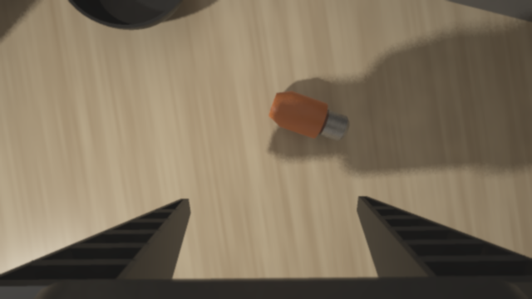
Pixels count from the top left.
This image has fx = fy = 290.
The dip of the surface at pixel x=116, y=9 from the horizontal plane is 0°.
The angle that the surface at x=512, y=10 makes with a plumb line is 0°.
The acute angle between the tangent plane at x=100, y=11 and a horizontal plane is 62°.
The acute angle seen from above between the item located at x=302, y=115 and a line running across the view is 19°.
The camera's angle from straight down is 4°.
